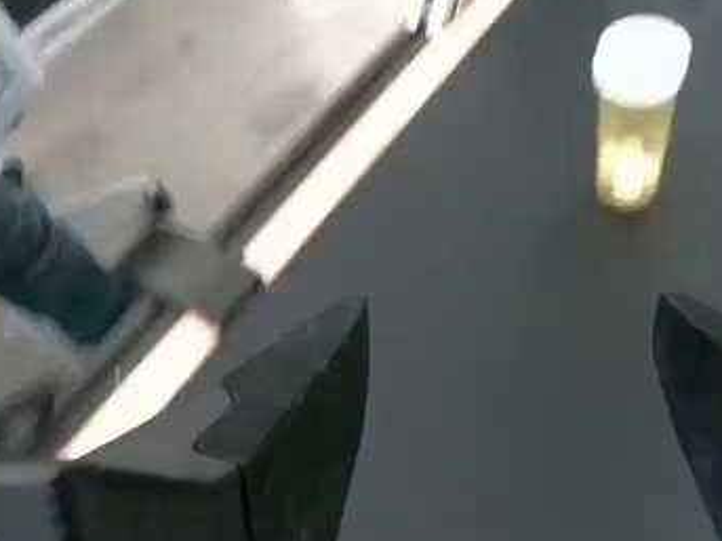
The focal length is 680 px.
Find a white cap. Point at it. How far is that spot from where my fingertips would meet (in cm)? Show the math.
Where the fingertips would meet: pixel (511, 320), depth ≈ 10.9 cm
White cap: pixel (640, 62), depth ≈ 20.1 cm
Ahead = object depth − fingertip depth = 20.1 − 10.9 = 9.2 cm
Right of the fingertips ≈ 4.7 cm
Down from the fingertips ≈ -6.0 cm
Straight-line distance = √(ahead² + right² + down²) = √(9.2² + 4.7² + (-6.0)²) = 11.9 cm
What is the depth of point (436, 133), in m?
0.278
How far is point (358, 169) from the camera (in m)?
0.273
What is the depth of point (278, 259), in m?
0.250
